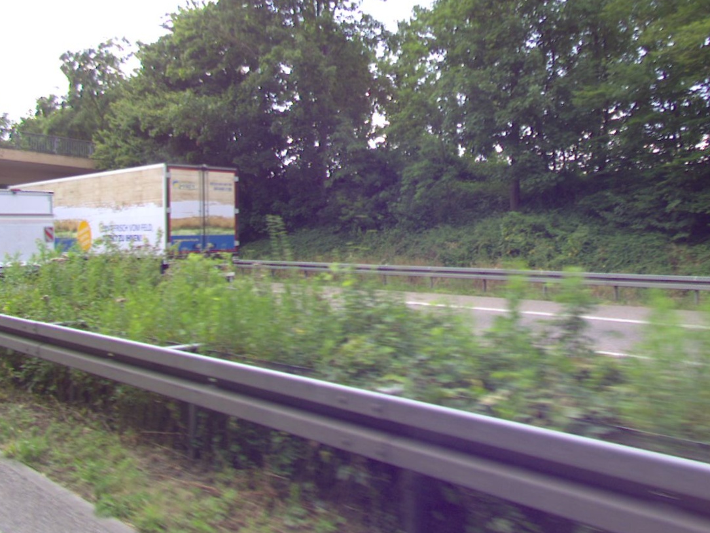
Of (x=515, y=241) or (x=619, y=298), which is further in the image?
(x=515, y=241)

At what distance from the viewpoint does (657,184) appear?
65.1 ft

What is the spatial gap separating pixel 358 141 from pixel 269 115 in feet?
17.9

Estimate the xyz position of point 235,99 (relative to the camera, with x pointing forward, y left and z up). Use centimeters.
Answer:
(3068, 558, 763)

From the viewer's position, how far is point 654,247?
18871mm

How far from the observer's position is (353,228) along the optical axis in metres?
28.9

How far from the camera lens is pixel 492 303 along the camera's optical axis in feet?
55.0

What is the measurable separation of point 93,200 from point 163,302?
1776 cm

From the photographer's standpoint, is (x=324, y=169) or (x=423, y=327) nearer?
(x=423, y=327)

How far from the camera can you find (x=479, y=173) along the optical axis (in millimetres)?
29913

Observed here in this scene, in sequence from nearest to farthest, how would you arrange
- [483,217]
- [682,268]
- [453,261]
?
[682,268] → [453,261] → [483,217]

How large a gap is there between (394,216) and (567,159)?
809cm

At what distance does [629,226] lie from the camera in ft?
66.0

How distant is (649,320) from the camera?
1286 centimetres

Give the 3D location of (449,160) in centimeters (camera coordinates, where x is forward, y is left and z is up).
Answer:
(3057, -450, 493)

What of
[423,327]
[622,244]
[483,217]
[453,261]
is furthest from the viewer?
[483,217]

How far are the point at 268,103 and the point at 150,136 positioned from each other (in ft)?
30.4

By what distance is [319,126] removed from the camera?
28.6m

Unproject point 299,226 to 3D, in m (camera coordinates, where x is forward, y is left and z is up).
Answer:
(34.40, 2.88, 2.09)

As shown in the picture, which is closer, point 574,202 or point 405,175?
point 574,202

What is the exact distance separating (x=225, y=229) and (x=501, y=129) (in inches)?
403

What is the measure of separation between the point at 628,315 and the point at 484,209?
1237cm

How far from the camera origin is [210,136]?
29771mm
